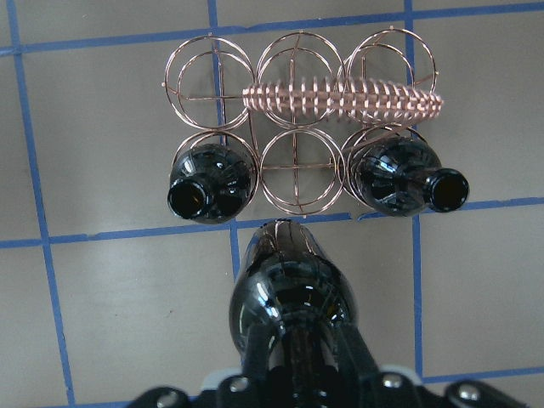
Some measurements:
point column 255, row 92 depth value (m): 0.18
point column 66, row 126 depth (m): 0.49
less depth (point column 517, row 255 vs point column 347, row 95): point column 347, row 95
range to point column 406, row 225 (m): 0.51
